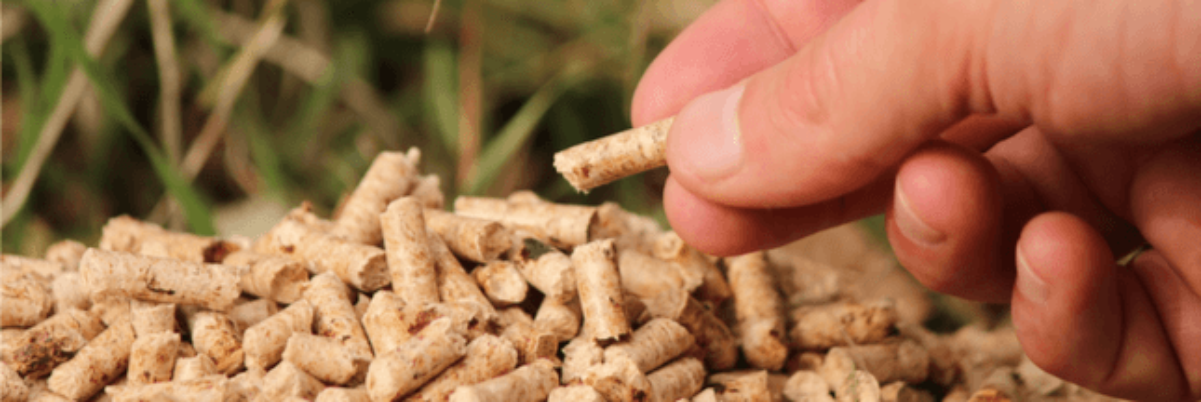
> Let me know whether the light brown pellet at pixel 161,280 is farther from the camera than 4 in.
Yes.
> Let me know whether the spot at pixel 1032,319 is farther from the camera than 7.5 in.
No.
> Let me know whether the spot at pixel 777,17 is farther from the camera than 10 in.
No.
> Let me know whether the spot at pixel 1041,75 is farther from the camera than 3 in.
Yes.
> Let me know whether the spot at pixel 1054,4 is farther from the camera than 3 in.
Yes.
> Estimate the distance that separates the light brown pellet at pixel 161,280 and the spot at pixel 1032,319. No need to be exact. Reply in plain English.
The vector from the light brown pellet at pixel 161,280 to the spot at pixel 1032,319 has a length of 11 cm.
